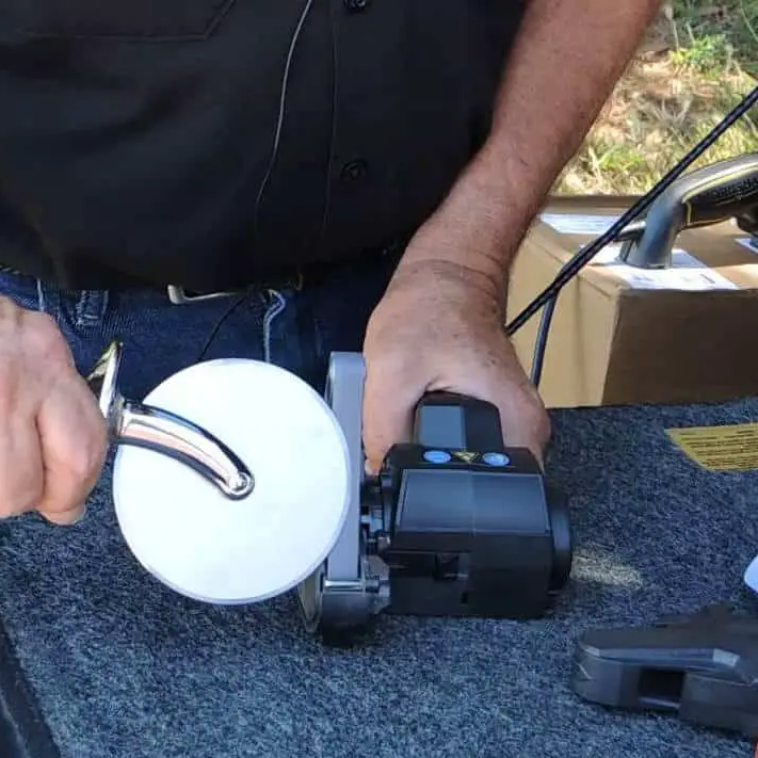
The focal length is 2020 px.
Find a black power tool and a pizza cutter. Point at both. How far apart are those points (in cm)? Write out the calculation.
Black power tool: pixel (439, 521), depth ~ 83.1 cm
Pizza cutter: pixel (198, 477), depth ~ 80.3 cm
Gap in the image plane ~ 10.1 cm
Depth gap = 83.1 - 80.3 = 2.8 cm
Distance = sqrt(gap in the image plane**2 + depth gap**2) = sqrt(10.1**2 + 2.8**2) = 10.5 cm
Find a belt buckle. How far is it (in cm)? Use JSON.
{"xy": [192, 297], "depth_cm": 105.8}
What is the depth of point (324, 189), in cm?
101.2
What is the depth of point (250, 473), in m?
0.801
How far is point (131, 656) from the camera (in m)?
0.853
